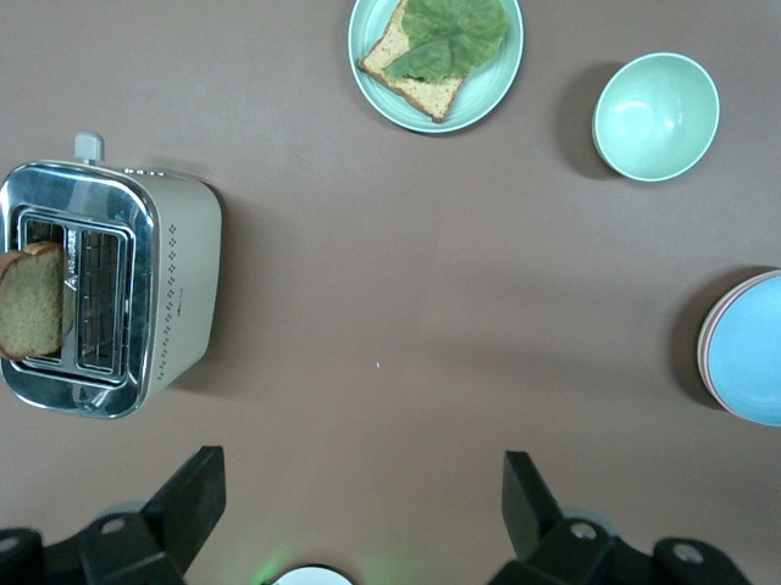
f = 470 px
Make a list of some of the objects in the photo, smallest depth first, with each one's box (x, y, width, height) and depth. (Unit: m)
- brown bread slice: [0, 243, 65, 118]; 0.425 m
- silver toaster: [0, 133, 221, 285]; 0.436 m
- green lettuce leaf: [384, 0, 125, 82]; 0.531 m
- brown bread slice: [359, 0, 107, 123]; 0.549 m
- mint green bowl: [593, 52, 127, 130]; 0.551 m
- blue plate: [348, 0, 176, 133]; 0.556 m
- blue plate: [698, 271, 83, 154]; 0.592 m

